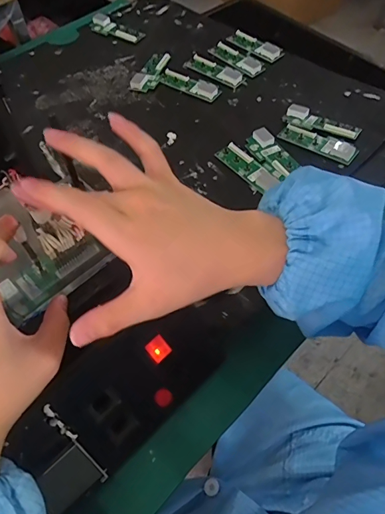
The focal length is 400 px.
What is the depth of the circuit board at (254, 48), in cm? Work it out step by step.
Edges: (233, 34), (280, 58)
Actual size ≈ 8.5 cm
Apparent size = √((280 - 233)² + (58 - 34)²) = 53 px
Depth = focal length × actual size / apparent size = 400 × 8.5 / 53 = 64.2 cm
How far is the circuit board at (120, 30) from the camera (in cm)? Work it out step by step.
Edges: (92, 18), (143, 37)
Actual size ≈ 9.6 cm
Apparent size = √((143 - 92)² + (37 - 18)²) = 54 px
Depth = focal length × actual size / apparent size = 400 × 9.6 / 54 = 71.1 cm
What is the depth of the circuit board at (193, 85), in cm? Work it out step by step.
Edges: (162, 73), (219, 96)
Actual size ≈ 9.2 cm
Apparent size = √((219 - 162)² + (96 - 73)²) = 61 px
Depth = focal length × actual size / apparent size = 400 × 9.2 / 61 = 60.3 cm
